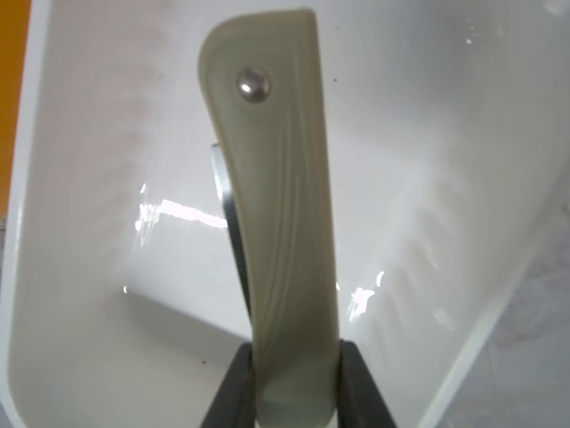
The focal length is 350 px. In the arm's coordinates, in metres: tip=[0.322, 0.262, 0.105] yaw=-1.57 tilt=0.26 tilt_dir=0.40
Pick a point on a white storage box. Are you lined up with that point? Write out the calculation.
White storage box: at (426, 15)
Spot straight below the gripper: (301, 362)
Offset right in the picture ≈ 0.045 m
Offset up in the picture ≈ 0.095 m
Picture right, in the arm's axes = (cos(yaw), sin(yaw)) = (cos(-1.57), sin(-1.57)) = (0.001, -1.000)
Picture up, in the arm's axes = (-sin(yaw), cos(yaw)) = (1.000, 0.001)
Move = offset right · picture right + offset up · picture up = 0.045 · (0.001, -1.000) + 0.095 · (1.000, 0.001) = (0.095, -0.045) m
Target = tip + move = (0.322, 0.262) + (0.095, -0.045) = (0.417, 0.217) m
Distance to move = √(0.095² + (-0.045)²) = 0.105 m
Lined up (within 0.02 m)? 0.105 ≥ 0.02, so no
